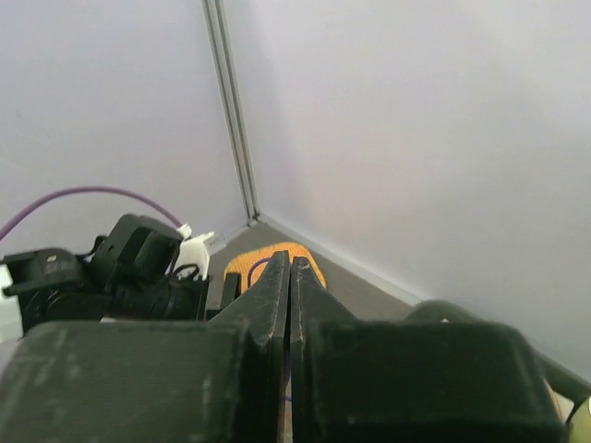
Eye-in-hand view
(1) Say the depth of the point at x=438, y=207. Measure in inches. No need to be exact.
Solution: 23 in
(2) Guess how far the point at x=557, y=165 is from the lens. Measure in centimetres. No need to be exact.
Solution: 44 cm
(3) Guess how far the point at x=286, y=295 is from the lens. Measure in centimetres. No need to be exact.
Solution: 10 cm
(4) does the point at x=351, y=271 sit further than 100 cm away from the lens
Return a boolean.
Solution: False
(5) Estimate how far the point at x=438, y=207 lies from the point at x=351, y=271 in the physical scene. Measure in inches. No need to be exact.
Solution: 11 in
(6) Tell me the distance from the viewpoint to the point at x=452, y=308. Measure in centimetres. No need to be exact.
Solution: 63 cm
